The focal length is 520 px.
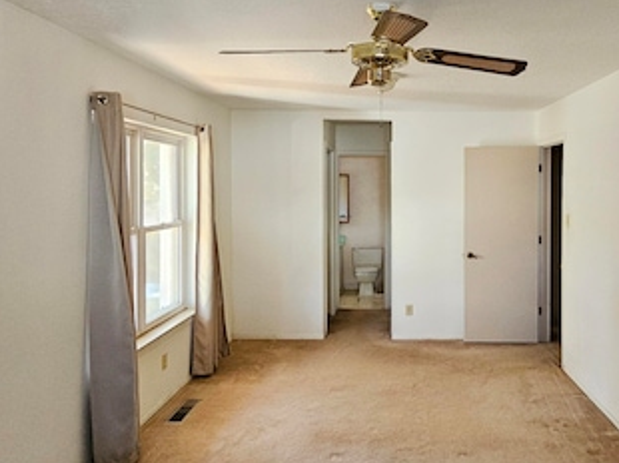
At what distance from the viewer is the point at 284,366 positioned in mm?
4563

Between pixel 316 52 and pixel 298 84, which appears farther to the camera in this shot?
pixel 298 84

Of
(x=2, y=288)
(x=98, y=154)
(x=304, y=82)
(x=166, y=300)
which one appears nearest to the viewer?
(x=2, y=288)

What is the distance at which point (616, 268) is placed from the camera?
3047 mm

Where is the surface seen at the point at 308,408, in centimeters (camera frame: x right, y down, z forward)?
(4, 119, 367)

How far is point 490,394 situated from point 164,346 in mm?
2343

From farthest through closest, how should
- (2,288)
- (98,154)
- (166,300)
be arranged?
(166,300) > (98,154) > (2,288)

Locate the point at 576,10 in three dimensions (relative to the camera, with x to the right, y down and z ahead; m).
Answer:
(1.12, -0.92, 1.93)

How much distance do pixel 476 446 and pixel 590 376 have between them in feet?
3.94

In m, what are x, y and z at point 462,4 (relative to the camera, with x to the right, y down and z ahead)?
(0.62, -0.91, 1.93)

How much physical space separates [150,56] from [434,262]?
3179 millimetres

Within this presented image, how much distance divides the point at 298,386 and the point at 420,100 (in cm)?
253

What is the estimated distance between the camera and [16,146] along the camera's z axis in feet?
7.89

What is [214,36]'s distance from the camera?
8.48 ft

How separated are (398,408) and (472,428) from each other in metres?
0.54

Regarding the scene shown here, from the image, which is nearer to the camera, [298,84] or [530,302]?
[298,84]

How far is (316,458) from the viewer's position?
2998mm

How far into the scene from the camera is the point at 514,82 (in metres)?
3.38

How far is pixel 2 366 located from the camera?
7.85ft

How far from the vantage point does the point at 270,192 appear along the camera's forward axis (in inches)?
207

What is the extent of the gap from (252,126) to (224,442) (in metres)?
3.01

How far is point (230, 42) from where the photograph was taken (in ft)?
8.75
